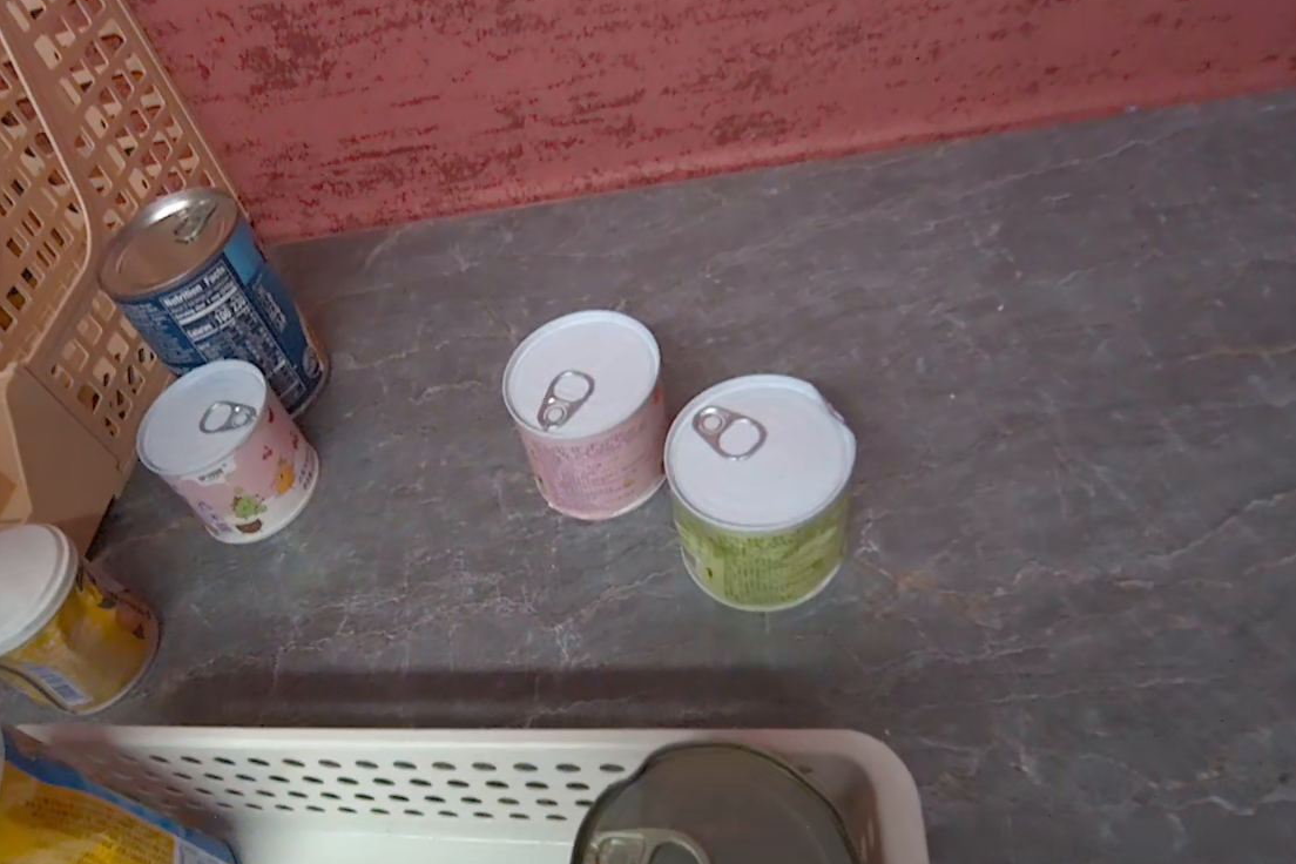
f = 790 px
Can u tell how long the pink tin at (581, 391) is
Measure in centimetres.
approximately 9.5 cm
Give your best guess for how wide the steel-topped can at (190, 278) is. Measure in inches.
approximately 3.1 in
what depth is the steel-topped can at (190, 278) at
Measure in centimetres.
approximately 41.2 cm
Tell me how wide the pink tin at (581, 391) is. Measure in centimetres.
approximately 6.6 cm
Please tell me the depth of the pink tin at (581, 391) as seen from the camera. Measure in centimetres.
approximately 36.7 cm
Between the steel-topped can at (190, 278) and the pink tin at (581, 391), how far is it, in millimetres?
approximately 216 mm
